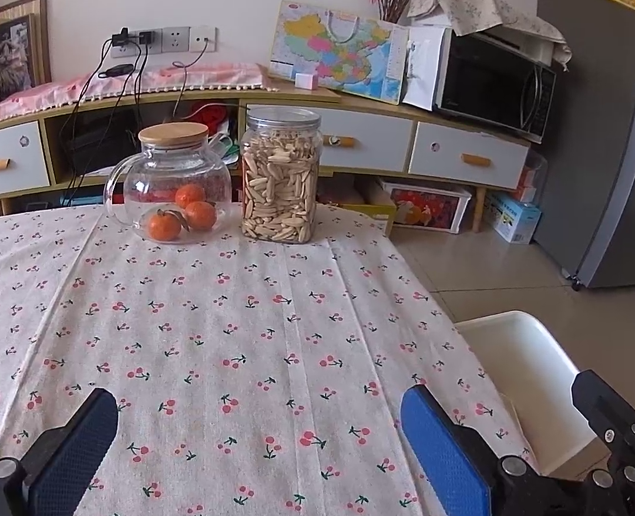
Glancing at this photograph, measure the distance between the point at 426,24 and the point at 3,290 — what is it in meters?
1.192

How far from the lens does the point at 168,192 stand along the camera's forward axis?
0.381 m

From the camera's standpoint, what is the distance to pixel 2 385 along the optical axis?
0.198 meters

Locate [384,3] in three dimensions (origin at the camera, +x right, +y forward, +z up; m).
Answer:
(0.252, 0.953, 0.828)

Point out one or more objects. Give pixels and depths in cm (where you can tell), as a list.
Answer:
- glass jug (176, 184)
- cherry-print tablecloth (208, 351): 28.3 cm

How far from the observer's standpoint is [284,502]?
187 millimetres

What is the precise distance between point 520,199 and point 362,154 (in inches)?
27.96

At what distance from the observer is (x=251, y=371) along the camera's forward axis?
272mm

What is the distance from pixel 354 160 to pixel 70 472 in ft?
3.317

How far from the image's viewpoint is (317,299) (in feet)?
1.168

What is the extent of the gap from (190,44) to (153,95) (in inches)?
12.75

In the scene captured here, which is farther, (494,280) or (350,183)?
(350,183)

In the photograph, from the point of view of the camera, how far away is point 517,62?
86.4 centimetres

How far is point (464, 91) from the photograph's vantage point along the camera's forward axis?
89.5 cm

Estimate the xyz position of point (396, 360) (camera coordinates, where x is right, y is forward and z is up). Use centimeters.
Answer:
(7.0, 30.2, -8.7)

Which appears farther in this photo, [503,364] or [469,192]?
[469,192]

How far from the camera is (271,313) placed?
0.331 m

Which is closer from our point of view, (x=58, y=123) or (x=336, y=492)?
(x=336, y=492)
